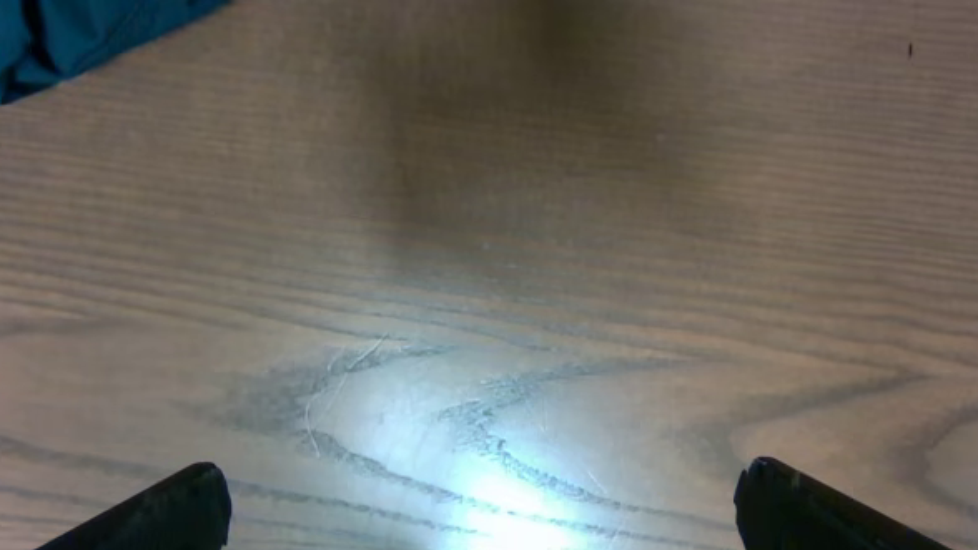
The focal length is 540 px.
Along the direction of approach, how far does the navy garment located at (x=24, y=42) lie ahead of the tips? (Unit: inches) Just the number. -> 5.9
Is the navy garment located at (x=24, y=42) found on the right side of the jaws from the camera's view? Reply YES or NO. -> NO.
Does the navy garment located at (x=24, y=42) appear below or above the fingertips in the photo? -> Above.
